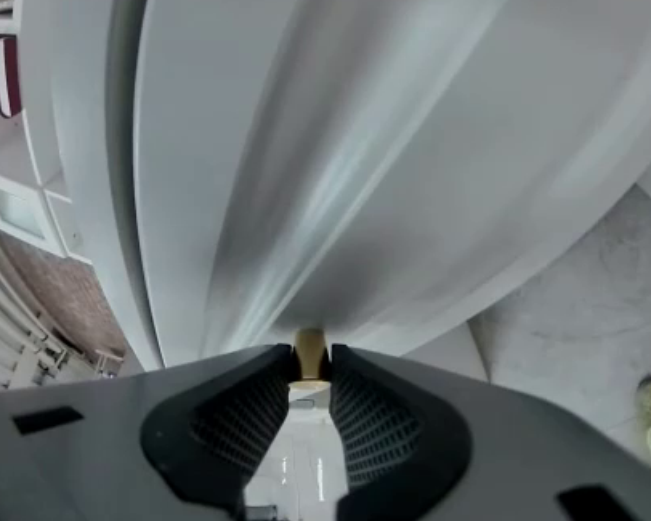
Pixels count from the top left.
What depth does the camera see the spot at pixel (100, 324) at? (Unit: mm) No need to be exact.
1759
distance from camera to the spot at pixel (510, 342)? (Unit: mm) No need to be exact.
576
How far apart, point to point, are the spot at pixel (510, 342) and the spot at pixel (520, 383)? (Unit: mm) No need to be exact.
114
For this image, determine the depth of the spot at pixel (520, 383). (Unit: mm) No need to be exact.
514
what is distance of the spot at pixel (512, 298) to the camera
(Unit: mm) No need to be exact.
607
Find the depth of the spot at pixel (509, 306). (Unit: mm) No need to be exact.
611
